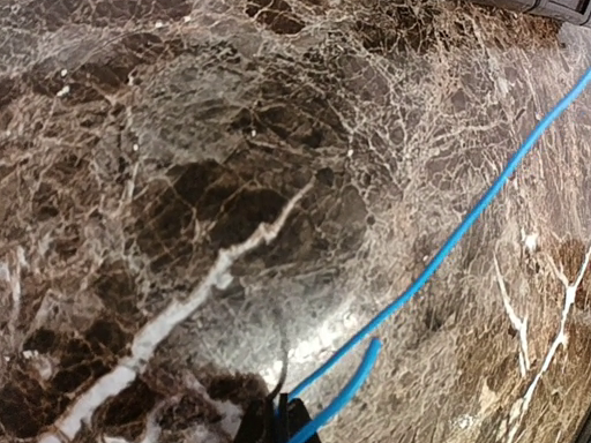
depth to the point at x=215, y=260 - 96 mm
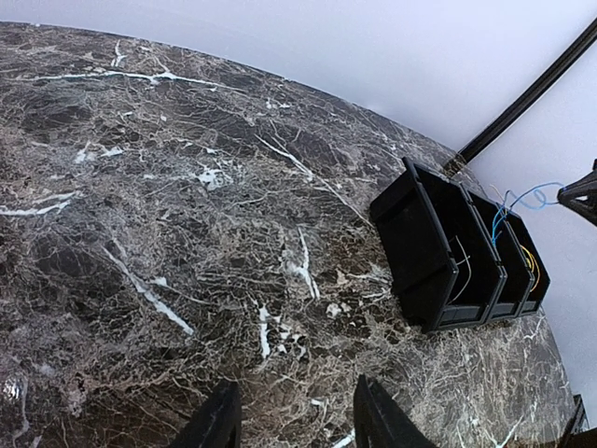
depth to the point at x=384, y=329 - 284 mm
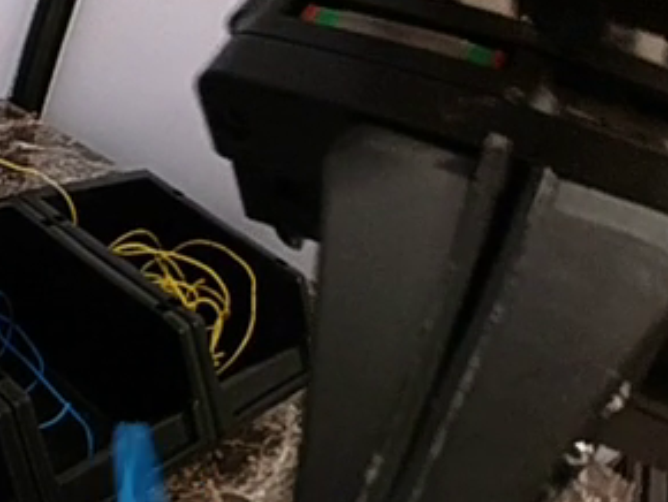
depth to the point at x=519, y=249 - 86 mm
